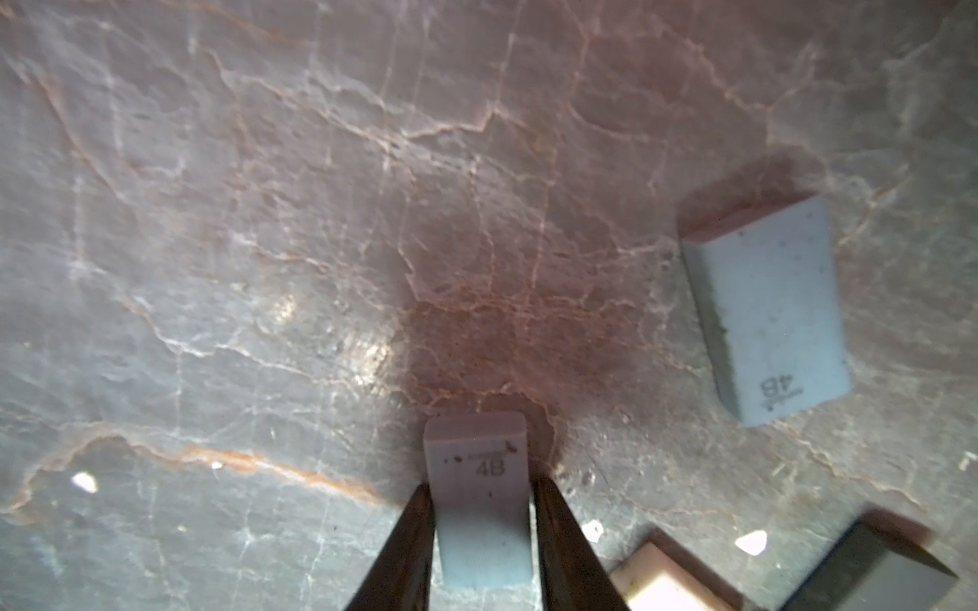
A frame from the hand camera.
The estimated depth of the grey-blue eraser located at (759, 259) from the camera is 7.0 cm.
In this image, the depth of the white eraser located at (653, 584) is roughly 9.3 cm.
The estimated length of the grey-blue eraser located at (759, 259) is 4.5 cm.
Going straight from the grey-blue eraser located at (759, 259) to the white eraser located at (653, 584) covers 8.4 cm.
